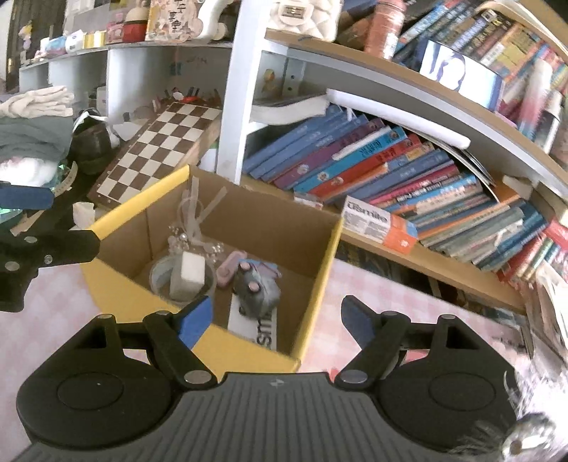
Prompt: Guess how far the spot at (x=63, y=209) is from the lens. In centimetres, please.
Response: 36.2 cm

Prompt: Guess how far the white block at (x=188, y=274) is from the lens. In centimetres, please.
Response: 29.0 cm

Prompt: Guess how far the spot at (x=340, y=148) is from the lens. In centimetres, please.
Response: 44.2 cm

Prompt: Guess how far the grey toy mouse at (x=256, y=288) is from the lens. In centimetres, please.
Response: 25.8 cm

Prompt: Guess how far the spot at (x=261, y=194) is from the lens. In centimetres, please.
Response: 35.5 cm

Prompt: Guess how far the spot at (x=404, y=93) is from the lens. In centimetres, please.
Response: 47.7 cm

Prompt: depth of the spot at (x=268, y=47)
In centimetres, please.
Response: 34.2 cm

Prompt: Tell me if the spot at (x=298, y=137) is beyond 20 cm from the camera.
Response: yep

